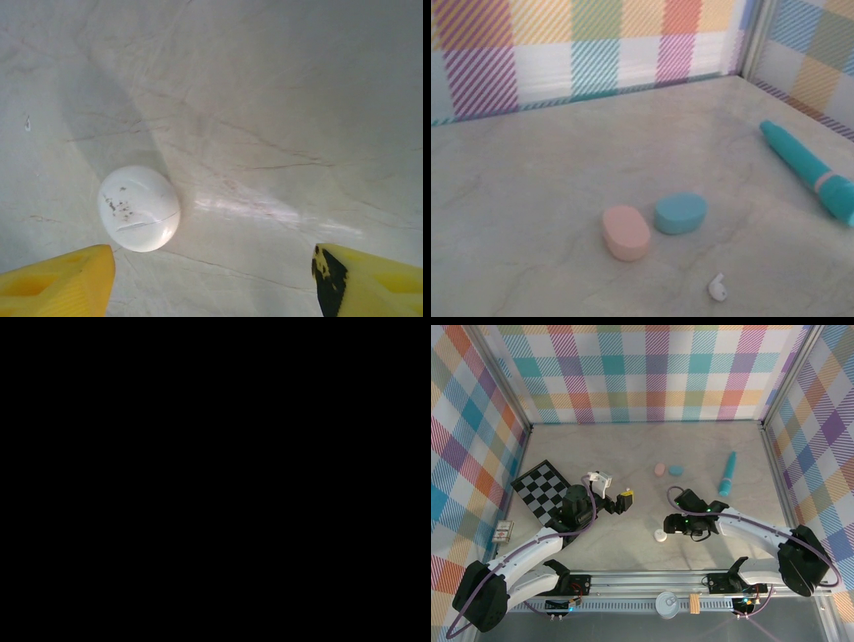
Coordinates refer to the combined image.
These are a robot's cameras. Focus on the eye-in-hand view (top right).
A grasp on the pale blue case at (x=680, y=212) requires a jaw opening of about 0.056 m.
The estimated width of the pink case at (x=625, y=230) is 0.044 m.
